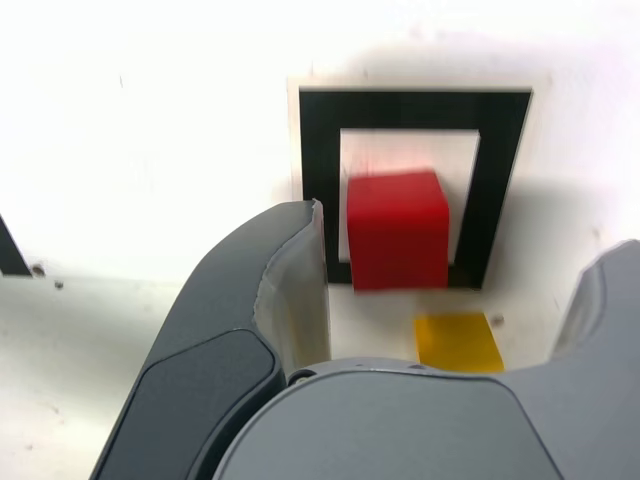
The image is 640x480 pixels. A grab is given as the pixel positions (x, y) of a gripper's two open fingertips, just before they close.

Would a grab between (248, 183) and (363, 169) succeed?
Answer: No

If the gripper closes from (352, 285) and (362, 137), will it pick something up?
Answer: Yes

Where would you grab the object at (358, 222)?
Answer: [[325, 222], [462, 214]]

